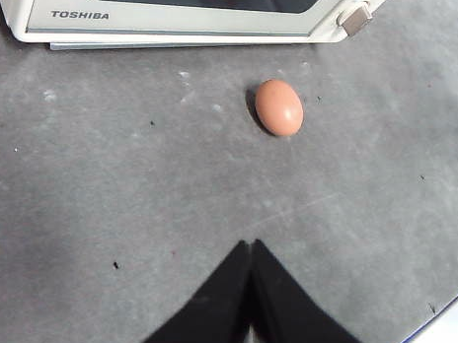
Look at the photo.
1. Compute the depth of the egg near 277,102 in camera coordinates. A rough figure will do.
about 43 cm
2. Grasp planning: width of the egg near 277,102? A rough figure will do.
about 4 cm
